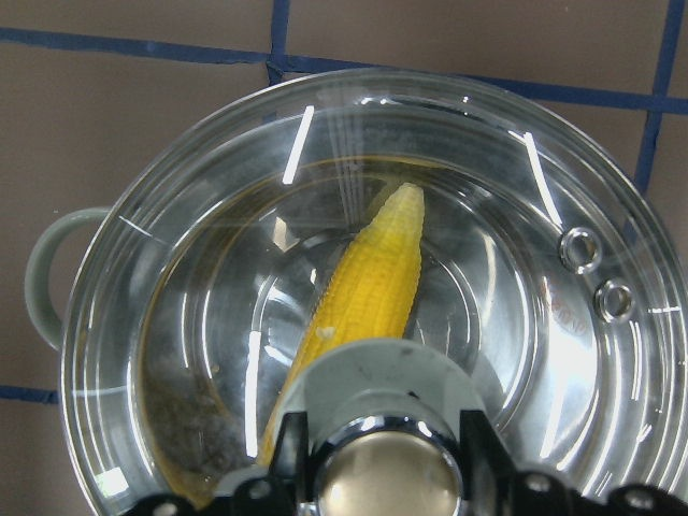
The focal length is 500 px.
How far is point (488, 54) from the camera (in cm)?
30.7
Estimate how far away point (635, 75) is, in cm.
30.8
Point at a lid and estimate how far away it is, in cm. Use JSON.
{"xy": [519, 309], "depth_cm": 27.8}
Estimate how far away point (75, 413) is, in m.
0.191
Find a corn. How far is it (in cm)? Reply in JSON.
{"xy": [367, 301], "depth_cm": 24.3}
